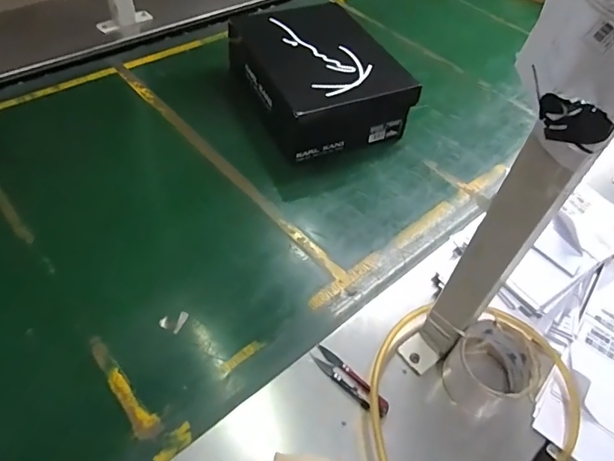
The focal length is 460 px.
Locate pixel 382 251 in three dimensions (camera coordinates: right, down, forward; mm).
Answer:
(111, 29, 673)

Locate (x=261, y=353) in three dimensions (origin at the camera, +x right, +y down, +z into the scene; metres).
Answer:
(-0.055, 0.148, 0.570)

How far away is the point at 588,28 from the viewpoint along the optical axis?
0.842 ft

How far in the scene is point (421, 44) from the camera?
42.66 inches

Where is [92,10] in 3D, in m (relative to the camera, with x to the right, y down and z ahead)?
(-0.468, -0.480, 0.979)

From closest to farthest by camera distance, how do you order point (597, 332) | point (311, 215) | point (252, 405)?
point (252, 405)
point (597, 332)
point (311, 215)

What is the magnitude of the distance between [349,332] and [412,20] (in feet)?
2.965

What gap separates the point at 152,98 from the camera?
33.48 inches

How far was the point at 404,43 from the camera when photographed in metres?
1.082

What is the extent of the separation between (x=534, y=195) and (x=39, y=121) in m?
0.855

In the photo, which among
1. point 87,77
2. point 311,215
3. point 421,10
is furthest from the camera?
point 421,10

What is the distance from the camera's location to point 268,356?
0.569 metres

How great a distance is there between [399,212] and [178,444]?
443 mm

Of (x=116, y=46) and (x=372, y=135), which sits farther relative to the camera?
(x=116, y=46)

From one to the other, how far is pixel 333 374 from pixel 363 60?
0.538 m

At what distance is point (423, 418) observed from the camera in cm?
52.3

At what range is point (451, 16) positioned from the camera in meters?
1.154

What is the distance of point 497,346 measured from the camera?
1.799 ft

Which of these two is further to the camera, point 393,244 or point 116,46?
point 116,46

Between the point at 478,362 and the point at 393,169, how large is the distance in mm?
350

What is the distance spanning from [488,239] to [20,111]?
0.830 metres

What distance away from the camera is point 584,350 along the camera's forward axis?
569 millimetres

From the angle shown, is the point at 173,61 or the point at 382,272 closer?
the point at 382,272
